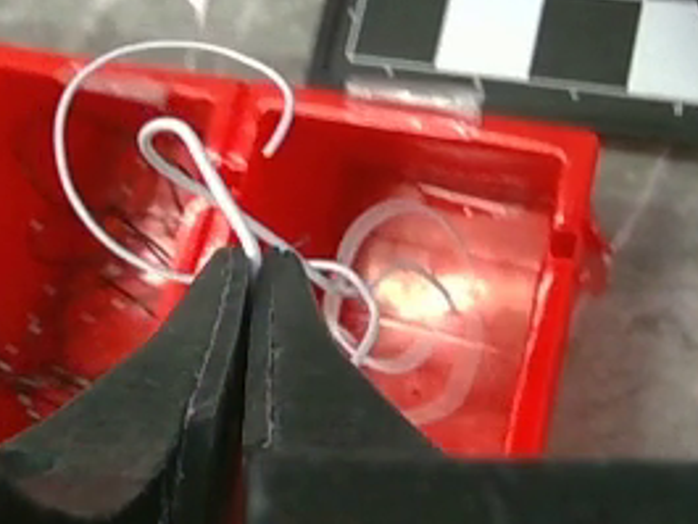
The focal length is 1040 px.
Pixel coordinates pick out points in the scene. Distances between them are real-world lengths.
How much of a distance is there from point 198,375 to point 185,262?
0.25m

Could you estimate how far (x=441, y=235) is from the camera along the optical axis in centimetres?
39.6

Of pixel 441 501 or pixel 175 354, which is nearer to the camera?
pixel 441 501

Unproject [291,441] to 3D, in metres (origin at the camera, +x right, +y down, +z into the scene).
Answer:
(-0.005, 0.014, 0.082)

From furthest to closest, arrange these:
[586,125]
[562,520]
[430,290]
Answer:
[430,290], [586,125], [562,520]

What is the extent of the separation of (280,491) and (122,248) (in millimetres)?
413

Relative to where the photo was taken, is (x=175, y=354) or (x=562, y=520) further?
(x=175, y=354)

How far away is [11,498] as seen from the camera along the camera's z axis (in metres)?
0.04

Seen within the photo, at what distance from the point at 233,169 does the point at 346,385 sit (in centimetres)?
25.5

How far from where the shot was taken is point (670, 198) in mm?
374

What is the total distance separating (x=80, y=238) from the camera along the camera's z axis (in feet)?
1.47

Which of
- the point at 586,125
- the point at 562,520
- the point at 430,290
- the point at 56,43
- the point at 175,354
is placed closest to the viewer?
the point at 562,520

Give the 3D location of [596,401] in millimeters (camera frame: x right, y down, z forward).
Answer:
(86, 48, 373)

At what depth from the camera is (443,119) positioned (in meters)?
0.32

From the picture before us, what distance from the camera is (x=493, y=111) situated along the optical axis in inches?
14.96

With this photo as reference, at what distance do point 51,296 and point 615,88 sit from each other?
0.807 ft

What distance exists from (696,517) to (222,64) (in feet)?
1.40

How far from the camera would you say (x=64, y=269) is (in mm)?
444

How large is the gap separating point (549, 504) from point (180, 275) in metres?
0.32

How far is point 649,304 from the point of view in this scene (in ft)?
1.22

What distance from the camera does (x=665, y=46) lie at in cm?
36.1

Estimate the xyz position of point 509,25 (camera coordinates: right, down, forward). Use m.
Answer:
(0.060, -0.088, 0.382)

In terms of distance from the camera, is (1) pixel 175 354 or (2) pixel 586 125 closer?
(1) pixel 175 354
